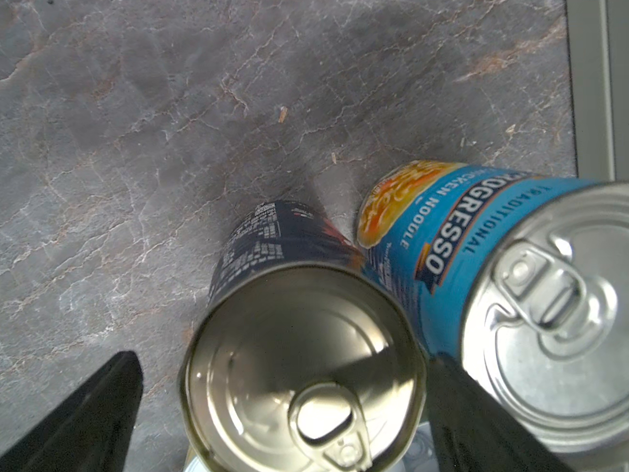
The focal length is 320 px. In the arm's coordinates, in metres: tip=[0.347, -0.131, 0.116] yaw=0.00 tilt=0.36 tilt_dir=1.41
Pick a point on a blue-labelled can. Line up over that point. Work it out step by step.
Blue-labelled can: pixel (562, 309)
Going straight down, the gripper lands at: (277, 372)
Error right in the image ≈ 0.086 m
Error up in the image ≈ 0.016 m
Image right, in the arm's axes = (cos(yaw), sin(yaw)) = (cos(0.00), sin(0.00)) = (1.000, 0.000)
Image up, in the arm's axes = (-sin(yaw), cos(yaw)) = (0.000, 1.000)
Move = error right × image right + error up × image up = 0.086 × (1.000, 0.000) + 0.016 × (0.000, 1.000) = (0.086, 0.016) m
Target = tip + move = (0.347, -0.131) + (0.086, 0.016) = (0.433, -0.115) m
Distance to move = √(0.086² + 0.016²) = 0.087 m
Lined up already (within 0.02 m)? 0.087 ≥ 0.02, so no
